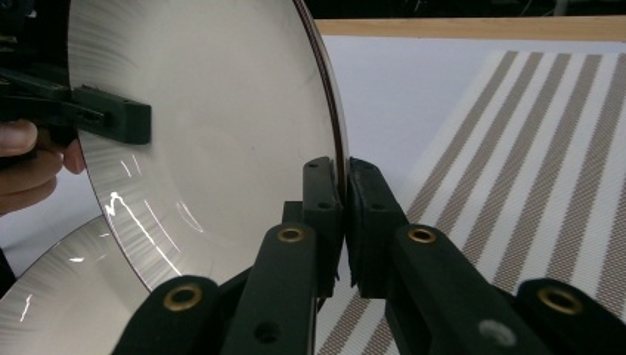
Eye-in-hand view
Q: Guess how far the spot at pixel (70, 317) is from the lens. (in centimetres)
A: 26 cm
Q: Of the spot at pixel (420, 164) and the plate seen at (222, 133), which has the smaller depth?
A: the plate seen at (222, 133)
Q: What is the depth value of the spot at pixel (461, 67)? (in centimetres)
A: 35 cm
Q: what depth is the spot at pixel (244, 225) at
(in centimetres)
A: 16 cm
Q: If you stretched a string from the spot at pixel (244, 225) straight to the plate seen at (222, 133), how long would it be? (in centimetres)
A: 5 cm
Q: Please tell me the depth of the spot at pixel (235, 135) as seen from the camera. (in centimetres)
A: 16 cm
